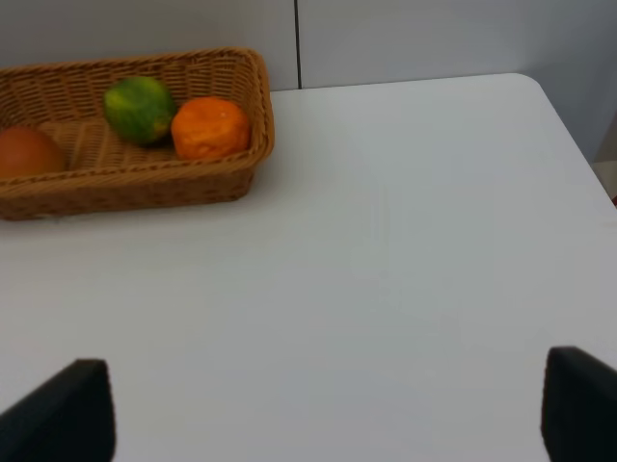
How far does the point at [236, 306] sit from the point at [219, 171] in cm? Just the number.
=> 11.2
the point at [236, 306] further than 23 cm from cam
Answer yes or no.
=> yes
which one is more distant the point at [567, 365] or the point at [512, 184]
=> point at [512, 184]
